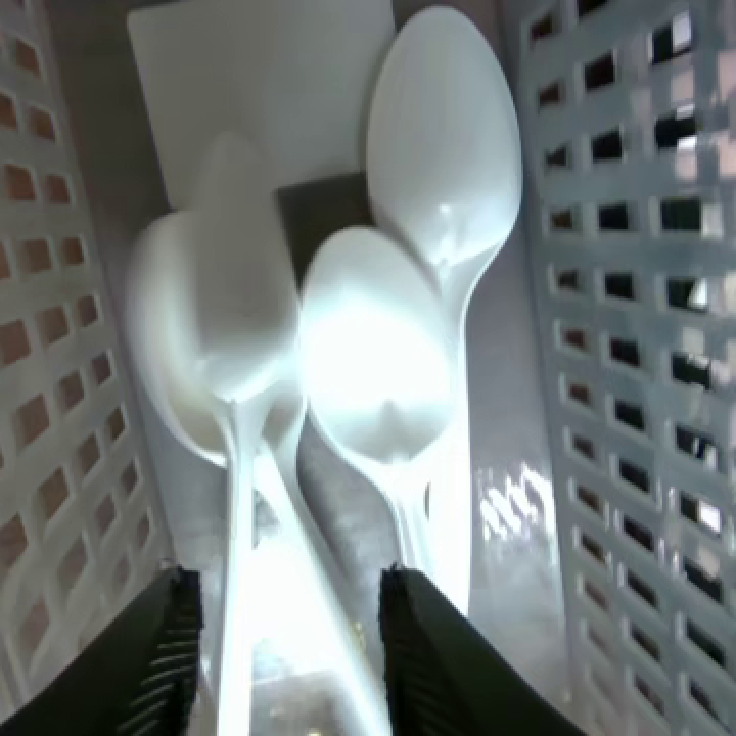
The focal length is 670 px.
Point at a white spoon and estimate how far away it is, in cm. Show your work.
Position in the image: (375, 328)
Endpoints: (311, 401), (454, 401)
Size in pixels = 454 - 311 = 143 px
True size ~ 3.4 cm
Depth = focal length * true size / size in pixels = 670 * 3.4 / 143 = 15.9 cm
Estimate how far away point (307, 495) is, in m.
0.177
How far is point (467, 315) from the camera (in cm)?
16.8
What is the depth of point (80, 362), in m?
0.136
